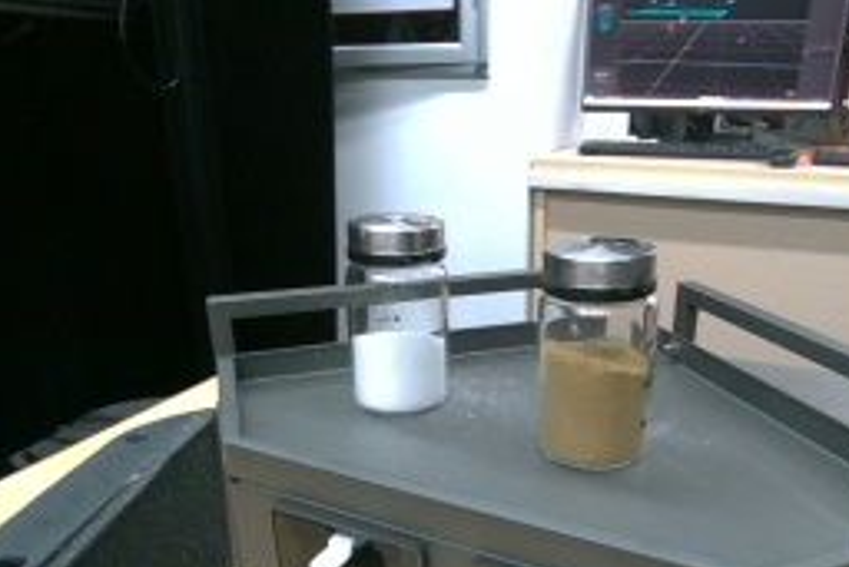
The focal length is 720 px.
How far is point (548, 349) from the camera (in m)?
0.374
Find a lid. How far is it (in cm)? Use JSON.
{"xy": [389, 237], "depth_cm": 41.2}
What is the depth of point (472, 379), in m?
0.496
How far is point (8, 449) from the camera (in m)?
1.359
